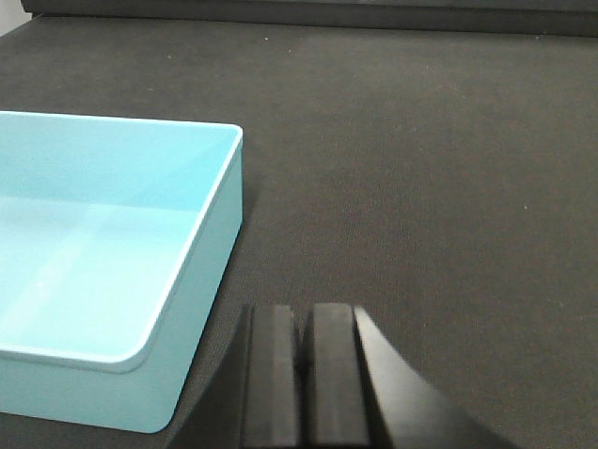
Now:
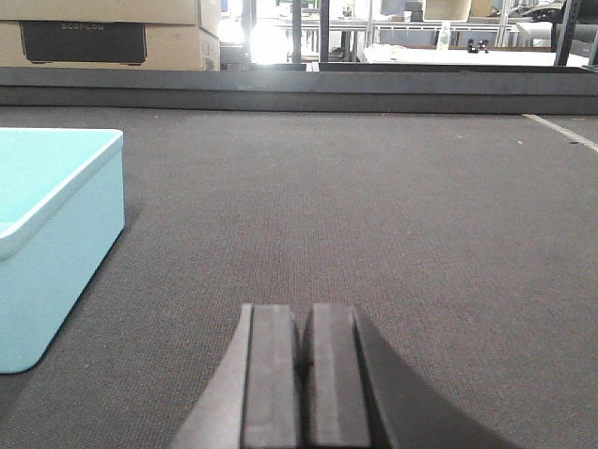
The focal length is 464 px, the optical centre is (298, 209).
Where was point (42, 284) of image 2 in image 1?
[172, 352]
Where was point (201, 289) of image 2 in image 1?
hidden
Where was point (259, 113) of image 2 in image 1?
[380, 33]
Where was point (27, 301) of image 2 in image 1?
[159, 379]
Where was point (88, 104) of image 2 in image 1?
[196, 19]
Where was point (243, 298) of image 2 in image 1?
hidden
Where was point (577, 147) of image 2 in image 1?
out of view
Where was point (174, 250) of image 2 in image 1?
[294, 264]
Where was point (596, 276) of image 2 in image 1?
out of view
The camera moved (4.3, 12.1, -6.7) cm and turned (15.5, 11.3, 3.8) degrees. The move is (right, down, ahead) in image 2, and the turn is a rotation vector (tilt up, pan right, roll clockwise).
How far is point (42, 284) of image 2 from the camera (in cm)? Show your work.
Match in image 1: (172, 352)
Lens distortion: small
With the camera's turn undone = (172, 352) rotated by (-15.5, -11.3, -3.8) degrees = (56, 541)
Disparity in y = 541 - 284 = 257 px
Pixels from centre = 541 - 209 = 332 px
Depth = (focal length * move down - pixels from centre * move ahead) / disparity = (464 * 12.1 - 332 * (-6.7)) / 257 = (5614.4 - (-2224.4)) / 257 = 7838.8 / 257 = 30.5 cm
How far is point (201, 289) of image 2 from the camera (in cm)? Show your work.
Match in image 1: hidden, so can't triangulate
Depth by eye ~ 38.5 cm
